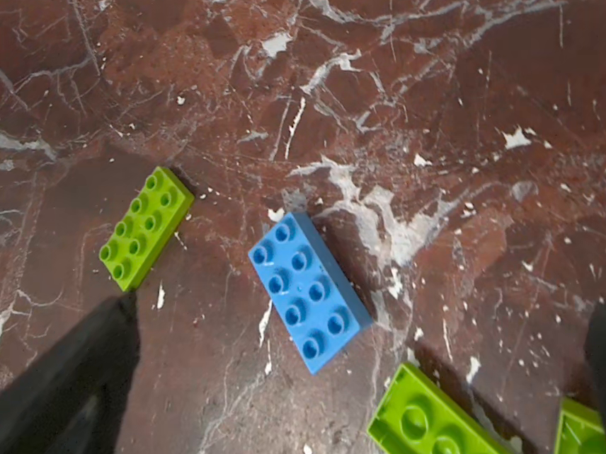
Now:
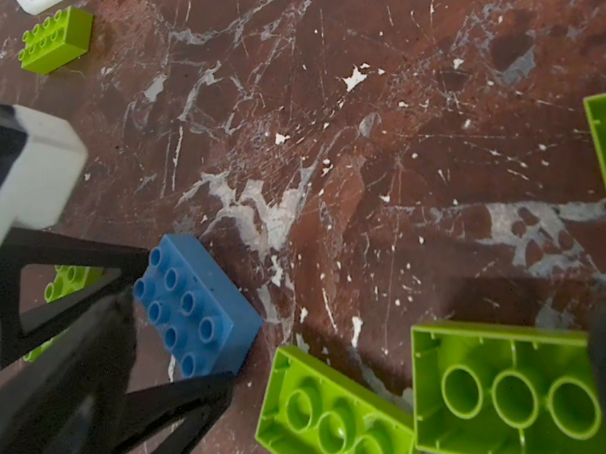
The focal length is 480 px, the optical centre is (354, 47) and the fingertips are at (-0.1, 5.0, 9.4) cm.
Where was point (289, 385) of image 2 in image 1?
[401, 395]
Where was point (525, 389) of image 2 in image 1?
out of view
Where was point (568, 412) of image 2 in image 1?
out of view
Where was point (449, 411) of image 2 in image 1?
out of view
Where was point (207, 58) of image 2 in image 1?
[345, 40]
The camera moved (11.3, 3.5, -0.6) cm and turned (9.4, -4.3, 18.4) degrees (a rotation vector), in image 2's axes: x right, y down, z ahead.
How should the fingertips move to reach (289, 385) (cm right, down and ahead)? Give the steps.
Match in image 1: (401, 395)
Lens distortion: small
With the camera's turn undone = (401, 395) rotated by (-9.4, 4.3, -18.4) degrees = (587, 494)
Disparity in x = 587 - 289 = 298 px
Pixels from centre = 587 - 354 = 233 px
Depth = (focal length * move right - pixels from centre * move ahead) / disparity = (480 * 11.3 - 233 * (-0.6)) / 298 = (5424 - (-139.8)) / 298 = 5563.8 / 298 = 18.7 cm
Right of the camera: about -2.5 cm
Down from the camera: about 12.4 cm
From the fingertips = (right, down, depth) - fingertips = (-2.5, 12.4, 18.7) - (-0.1, 5.0, 9.4) = (-2.4, 7.4, 9.3) cm
If I closed now, would that point be between the fingertips? no
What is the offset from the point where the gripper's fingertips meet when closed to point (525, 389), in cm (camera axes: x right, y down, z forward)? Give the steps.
Match in image 1: out of view, so can't triangulate
Estimated depth: about 14.3 cm
Right of the camera: about 5.1 cm
Down from the camera: about 9.6 cm
From the fingertips = (right, down, depth) - fingertips = (5.1, 9.6, 14.3) - (-0.1, 5.0, 9.4) = (5.2, 4.6, 4.9) cm
If I closed now, would that point be between the fingertips? no
